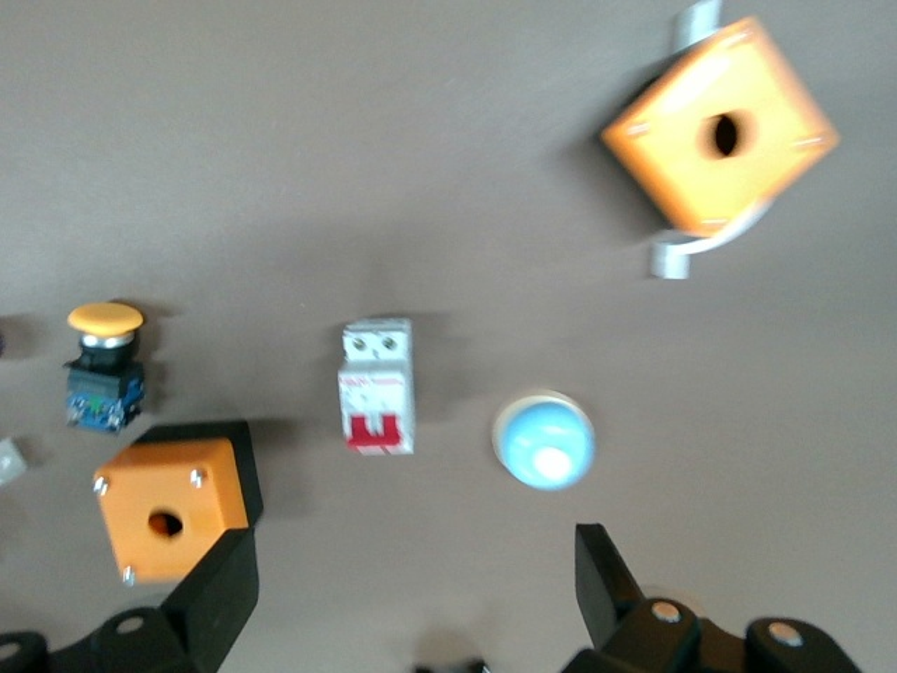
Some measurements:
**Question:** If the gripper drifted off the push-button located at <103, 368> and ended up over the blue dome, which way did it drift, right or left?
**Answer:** right

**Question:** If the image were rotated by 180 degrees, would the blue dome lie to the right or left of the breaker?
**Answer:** left

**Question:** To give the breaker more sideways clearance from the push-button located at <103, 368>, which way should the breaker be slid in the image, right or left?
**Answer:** right

